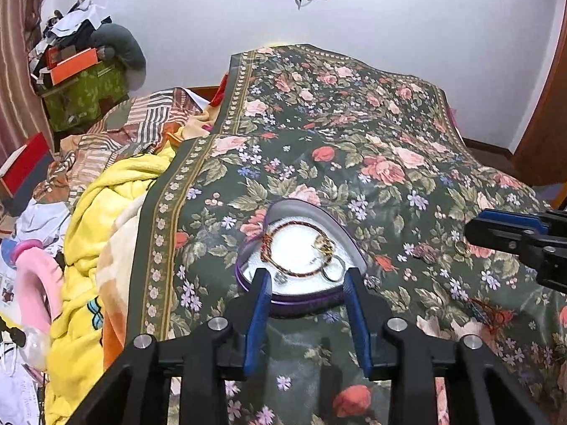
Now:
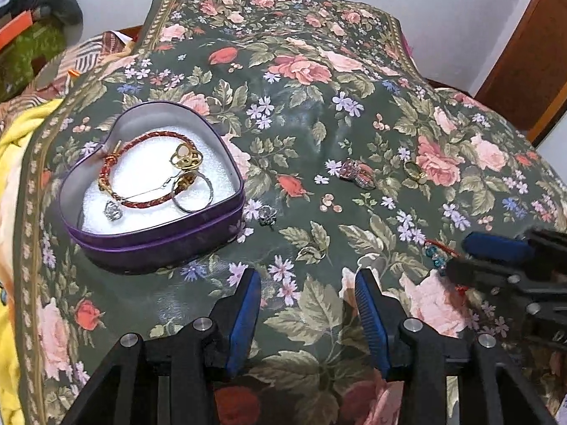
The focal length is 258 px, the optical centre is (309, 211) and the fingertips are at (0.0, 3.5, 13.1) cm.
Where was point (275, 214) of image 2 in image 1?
[379, 282]
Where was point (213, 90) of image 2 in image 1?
[321, 185]
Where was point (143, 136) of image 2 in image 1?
[285, 223]
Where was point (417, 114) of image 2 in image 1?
[465, 201]
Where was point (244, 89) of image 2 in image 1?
[345, 187]
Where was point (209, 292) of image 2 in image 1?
[341, 329]
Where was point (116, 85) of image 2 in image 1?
[235, 167]
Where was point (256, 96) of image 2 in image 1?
[355, 194]
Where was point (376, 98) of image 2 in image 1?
[436, 192]
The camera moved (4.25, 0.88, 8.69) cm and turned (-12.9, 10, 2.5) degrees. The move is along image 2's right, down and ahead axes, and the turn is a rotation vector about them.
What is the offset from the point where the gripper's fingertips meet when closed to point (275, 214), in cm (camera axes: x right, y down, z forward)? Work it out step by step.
In image 1: (379, 282)
Lens distortion: too large to triangulate
Estimated depth ≈ 15.0 cm
Right of the camera = (x - centre x) · depth / focal length = (275 - 309) · 15.0 / 258 = -2.0 cm
Down from the camera = (y - centre y) · depth / focal length = (214 - 211) · 15.0 / 258 = 0.2 cm
Offset = (right, down, depth) - fingertips = (-2.0, 0.2, 15.0) - (0.0, 3.5, 13.1) = (-2.0, -3.3, 1.9) cm
Would closing now pinch that exact spot? no
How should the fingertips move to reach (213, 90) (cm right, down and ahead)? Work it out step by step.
In image 1: (321, 185)
Lens distortion: too large to triangulate
Estimated depth ≈ 19.0 cm
Right of the camera ≈ -8.0 cm
Down from the camera ≈ -10.2 cm
Offset = (right, down, depth) - fingertips = (-8.0, -10.2, 19.0) - (0.0, 3.5, 13.1) = (-8.0, -13.7, 5.9) cm
Would closing now pinch that exact spot? no
